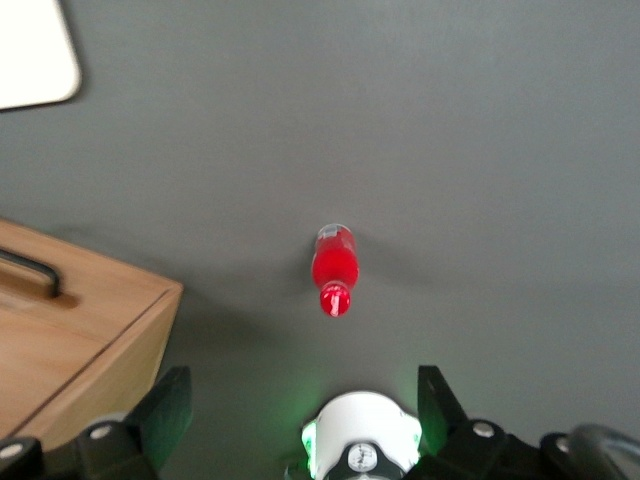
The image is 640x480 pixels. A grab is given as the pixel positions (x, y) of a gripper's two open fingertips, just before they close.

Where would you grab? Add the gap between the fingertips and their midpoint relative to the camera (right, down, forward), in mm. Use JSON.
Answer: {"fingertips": [[304, 272], [368, 294]], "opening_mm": 64, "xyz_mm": [12, 40, 366]}

